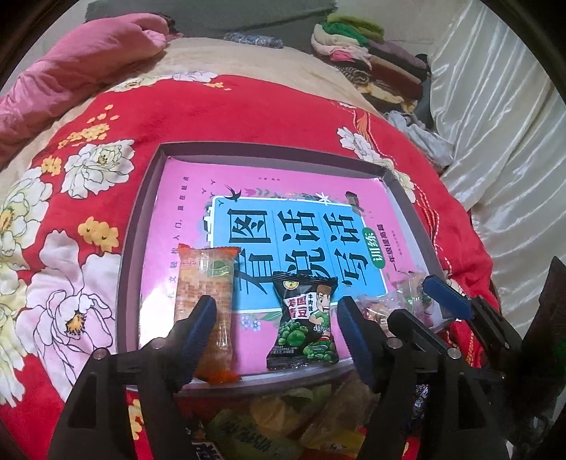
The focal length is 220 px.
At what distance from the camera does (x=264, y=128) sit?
30.4 centimetres

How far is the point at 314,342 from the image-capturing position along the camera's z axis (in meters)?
0.137

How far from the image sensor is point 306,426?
0.106m

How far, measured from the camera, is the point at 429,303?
174 millimetres

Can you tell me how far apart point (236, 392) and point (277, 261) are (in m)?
0.112

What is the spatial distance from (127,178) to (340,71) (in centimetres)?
154.2

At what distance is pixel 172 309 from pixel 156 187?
0.118 m

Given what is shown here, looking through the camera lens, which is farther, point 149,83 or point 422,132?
point 422,132

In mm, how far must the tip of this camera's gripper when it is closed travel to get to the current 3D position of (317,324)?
35

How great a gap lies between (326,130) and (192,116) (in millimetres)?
233

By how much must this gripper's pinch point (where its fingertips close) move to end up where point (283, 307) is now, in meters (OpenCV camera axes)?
(0.004, 0.013, 0.025)

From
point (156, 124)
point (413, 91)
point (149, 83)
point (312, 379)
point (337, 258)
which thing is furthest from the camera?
point (413, 91)

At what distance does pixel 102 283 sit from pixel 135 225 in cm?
5.7

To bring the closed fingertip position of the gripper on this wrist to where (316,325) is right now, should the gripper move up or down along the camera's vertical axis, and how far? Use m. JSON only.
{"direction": "down", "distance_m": 0.022}

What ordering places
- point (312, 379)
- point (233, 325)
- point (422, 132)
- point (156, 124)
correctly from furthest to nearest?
point (422, 132) → point (156, 124) → point (233, 325) → point (312, 379)

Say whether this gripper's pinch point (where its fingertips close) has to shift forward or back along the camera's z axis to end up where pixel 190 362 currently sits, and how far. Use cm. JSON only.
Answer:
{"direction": "back", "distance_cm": 5.7}

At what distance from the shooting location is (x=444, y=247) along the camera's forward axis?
25.2 cm

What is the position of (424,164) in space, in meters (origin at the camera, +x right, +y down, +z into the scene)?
(0.345, -0.185, 0.410)

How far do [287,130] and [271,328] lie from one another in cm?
29.2

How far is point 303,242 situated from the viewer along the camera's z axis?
20.5 cm

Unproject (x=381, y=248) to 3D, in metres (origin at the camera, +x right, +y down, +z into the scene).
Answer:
(0.116, 0.008, 0.227)

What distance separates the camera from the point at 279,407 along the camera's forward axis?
4.12 inches

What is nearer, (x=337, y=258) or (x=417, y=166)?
(x=337, y=258)

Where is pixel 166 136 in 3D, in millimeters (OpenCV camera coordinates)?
(-150, -141, 240)

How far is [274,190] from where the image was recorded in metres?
0.231

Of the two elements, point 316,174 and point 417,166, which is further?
point 417,166

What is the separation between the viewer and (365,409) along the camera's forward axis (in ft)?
0.361
